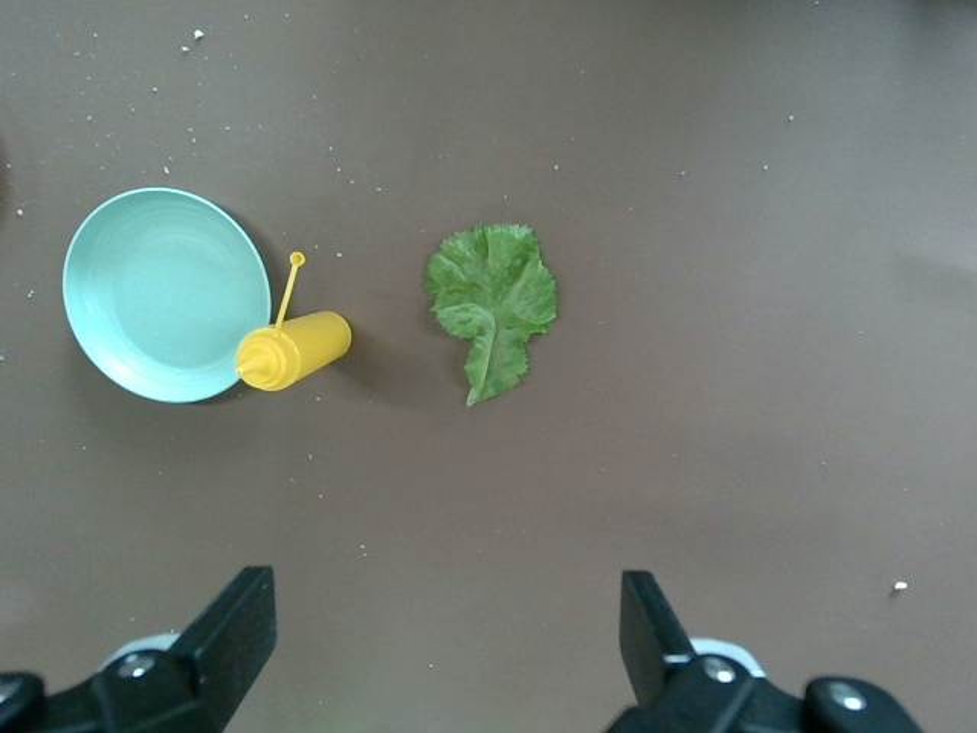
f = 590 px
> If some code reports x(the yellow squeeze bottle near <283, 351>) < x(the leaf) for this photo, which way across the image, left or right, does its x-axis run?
right
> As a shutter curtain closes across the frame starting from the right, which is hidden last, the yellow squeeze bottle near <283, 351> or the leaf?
the yellow squeeze bottle
